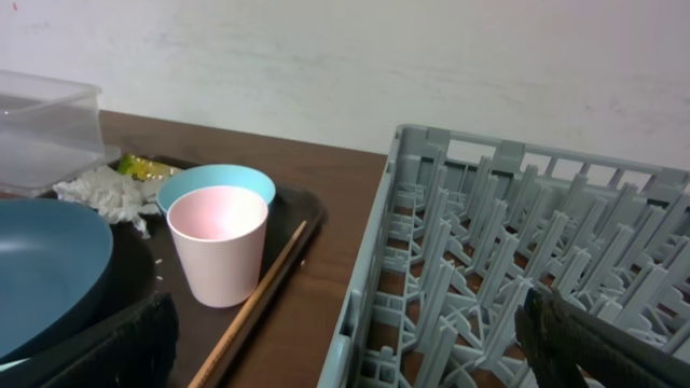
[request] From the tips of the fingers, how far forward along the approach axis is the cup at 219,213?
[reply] 19.6 centimeters
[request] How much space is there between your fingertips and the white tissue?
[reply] 36.5 centimeters
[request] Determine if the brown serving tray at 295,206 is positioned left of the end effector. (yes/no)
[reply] Yes
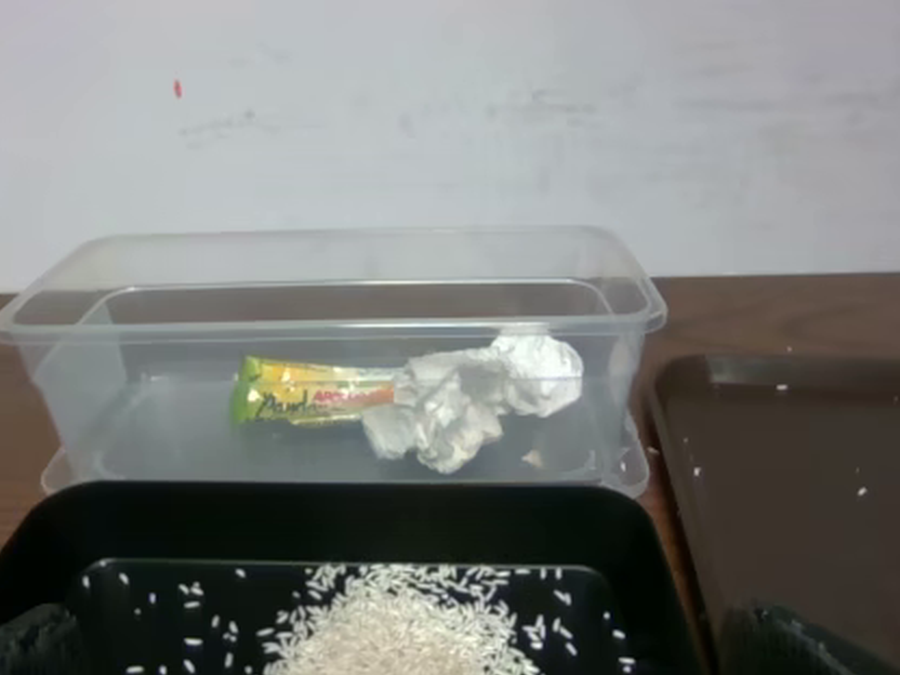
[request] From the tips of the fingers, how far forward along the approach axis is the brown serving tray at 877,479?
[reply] 24.0 centimeters
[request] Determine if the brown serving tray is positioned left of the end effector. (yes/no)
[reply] No
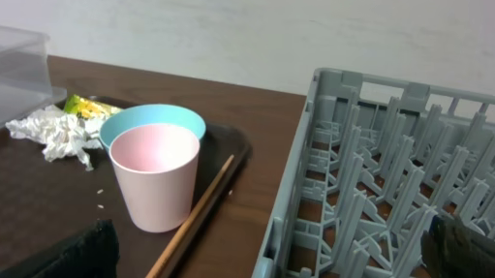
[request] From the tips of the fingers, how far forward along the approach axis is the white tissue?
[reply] 26.1 centimeters
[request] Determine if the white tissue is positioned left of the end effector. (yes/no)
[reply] Yes
